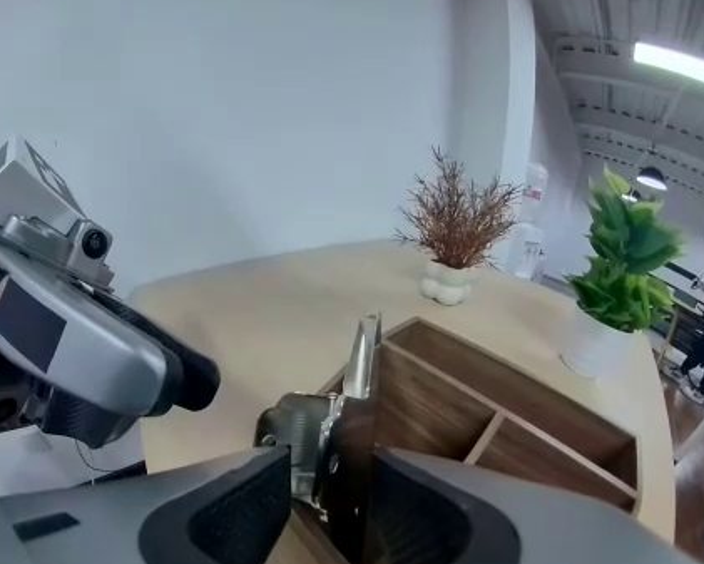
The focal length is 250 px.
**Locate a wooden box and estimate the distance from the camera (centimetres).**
(500,410), 11.9 cm

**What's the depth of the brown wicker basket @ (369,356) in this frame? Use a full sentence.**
I don't see the brown wicker basket anywhere in the frame.

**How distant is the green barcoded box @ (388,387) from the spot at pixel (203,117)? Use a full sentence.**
I can't spot any green barcoded box.

